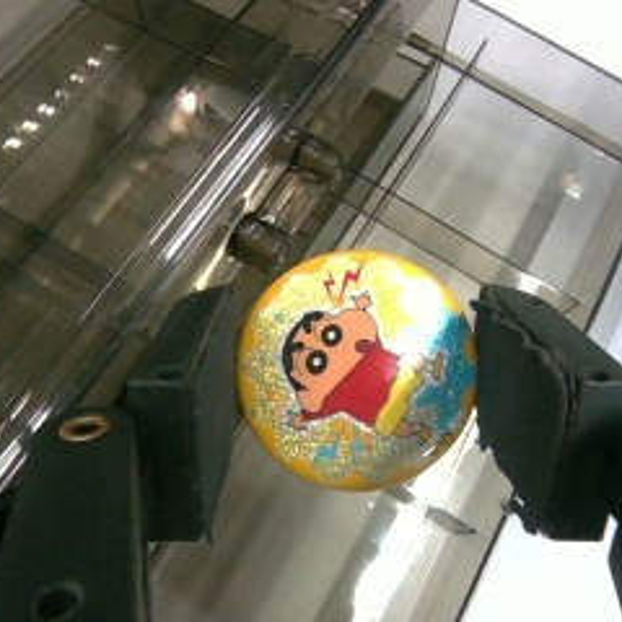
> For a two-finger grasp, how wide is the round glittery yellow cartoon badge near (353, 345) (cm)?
3.7 centimeters
